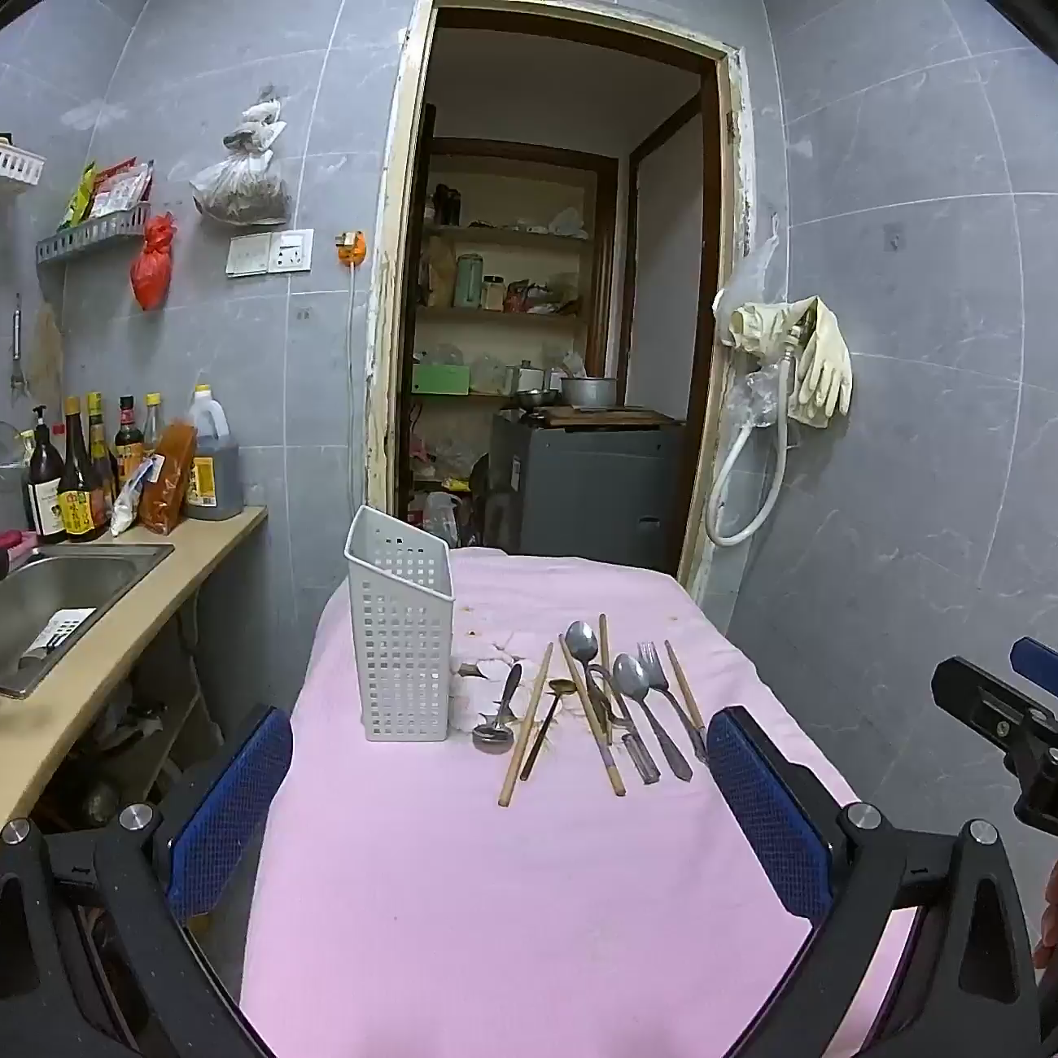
Estimate the true distance between the hose at <785, 365> and the pink cloth at <424, 920>. Give it in centimeters. Leave out the unit.
Answer:
96.6
real length of the white perforated utensil holder at <401, 585>, in centimeters? Leave out the unit.
Answer:
19.1
Okay, the hose at <785, 365> versus the pink cloth: which one's closer to the camera?
Answer:
pink cloth
Before the grasp: does the white perforated utensil holder at <401, 585> fit within a 10 centimetres grip aperture?
Answer:
Yep
